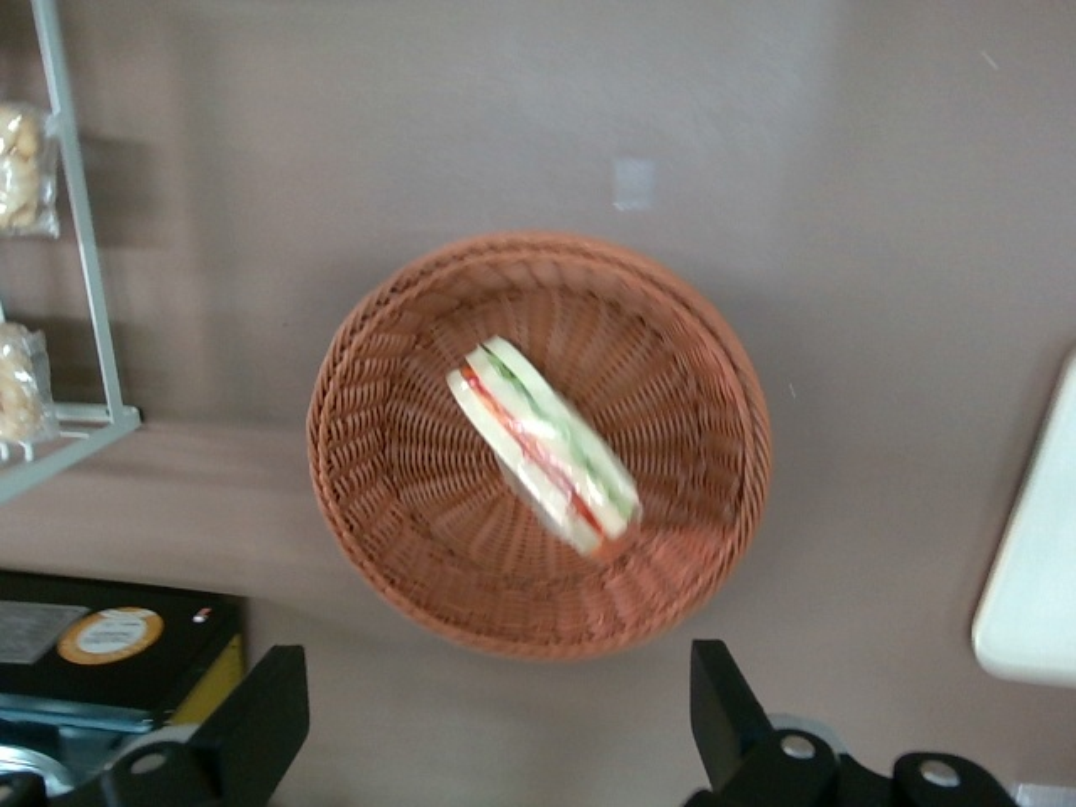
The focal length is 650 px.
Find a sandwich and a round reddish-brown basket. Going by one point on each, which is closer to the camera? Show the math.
Sandwich: at (542, 444), depth ≈ 37.5 cm
Round reddish-brown basket: at (387, 555), depth ≈ 46.0 cm
Compare the depths: 37.5 < 46.0
Closer: sandwich
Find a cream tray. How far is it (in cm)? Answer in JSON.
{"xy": [1029, 589], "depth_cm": 48.5}
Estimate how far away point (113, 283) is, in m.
0.456
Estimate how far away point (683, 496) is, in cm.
46.1
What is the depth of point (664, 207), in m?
0.420
